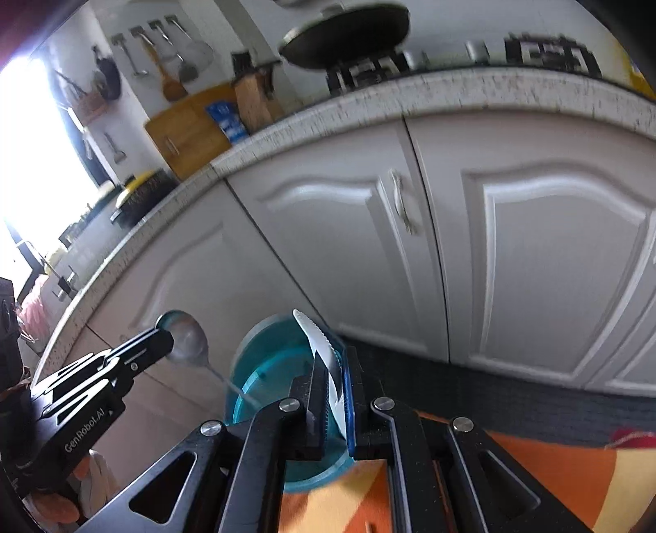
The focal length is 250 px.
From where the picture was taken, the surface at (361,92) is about 23.4 centimeters away.
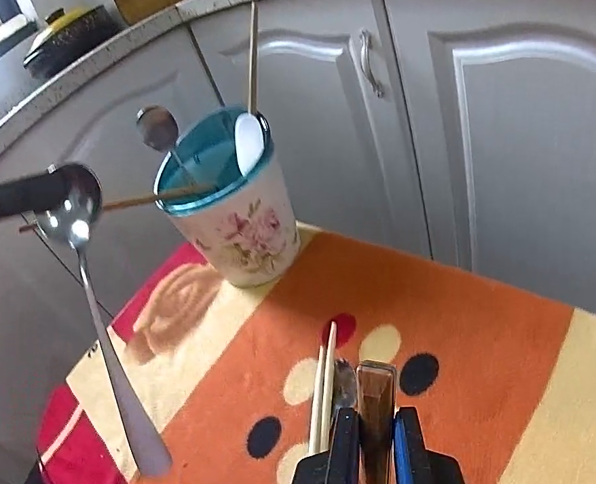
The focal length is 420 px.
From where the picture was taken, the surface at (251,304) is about 40.2 centimeters away.
